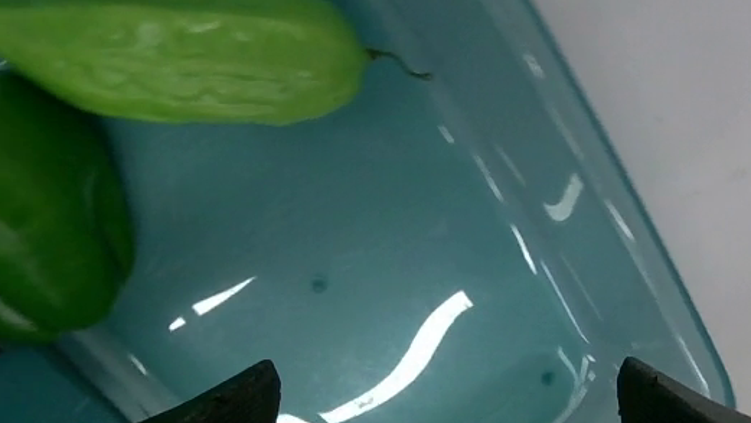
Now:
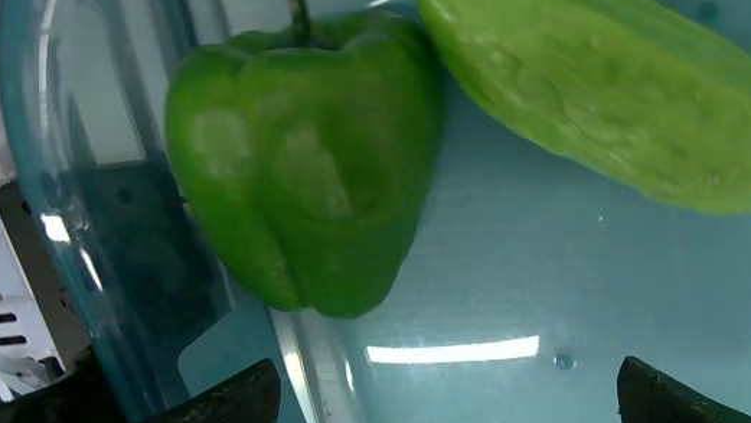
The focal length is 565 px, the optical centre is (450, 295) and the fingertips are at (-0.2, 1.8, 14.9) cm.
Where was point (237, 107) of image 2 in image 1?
out of view
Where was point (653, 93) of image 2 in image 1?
[196, 44]
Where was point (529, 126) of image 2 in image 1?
[139, 110]
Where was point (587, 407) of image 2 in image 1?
[359, 313]
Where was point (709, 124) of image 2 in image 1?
[250, 49]
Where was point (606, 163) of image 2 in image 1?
[211, 113]
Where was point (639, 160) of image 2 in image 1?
[228, 99]
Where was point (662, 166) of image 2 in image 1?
[248, 96]
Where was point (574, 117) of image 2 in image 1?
[159, 87]
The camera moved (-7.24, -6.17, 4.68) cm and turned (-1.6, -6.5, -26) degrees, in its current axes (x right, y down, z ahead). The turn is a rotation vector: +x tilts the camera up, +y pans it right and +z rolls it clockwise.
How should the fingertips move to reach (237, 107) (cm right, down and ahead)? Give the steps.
Match in image 1: out of view, so can't triangulate
Estimated depth ≈ 13.8 cm
Right of the camera = (x − centre x) × depth ÷ focal length = (237 − 450) × 13.8 ÷ 565 = -5.2 cm
Down from the camera = (y − centre y) × depth ÷ focal length = (107 − 295) × 13.8 ÷ 565 = -4.6 cm
From the fingertips = (right, down, depth) − fingertips = (-5.2, -4.6, 13.8) − (-0.2, 1.8, 14.9) = (-5.0, -6.4, -1.1) cm
Between the fingers? no
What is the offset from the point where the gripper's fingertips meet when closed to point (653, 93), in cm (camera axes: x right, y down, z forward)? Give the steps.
Match in image 1: (196, 44)
Lens distortion: small
With the camera's turn undone = (196, 44) rotated by (1.6, 6.5, 26) degrees = (399, -37)
Parallax in x = 399 − 653 = -254 px
Pixels from centre = 399 − 450 = -51 px
Depth = (focal length × move right − pixels from centre × move ahead) ÷ parallax = (565 × (-7.24) − (-51) × 4.68) ÷ (-254) = (-4090.6 − (-238.68)) ÷ (-254) = -3851.92 ÷ (-254) = 15.2 cm
Right of the camera = (x − centre x) × depth ÷ focal length = (653 − 450) × 15.2 ÷ 565 = 5.5 cm
Down from the camera = (y − centre y) × depth ÷ focal length = (93 − 295) × 15.2 ÷ 565 = -5.4 cm
From the fingertips = (right, down, depth) − fingertips = (5.5, -5.4, 15.2) − (-0.2, 1.8, 14.9) = (5.7, -7.2, 0.3) cm
Between the fingers? no
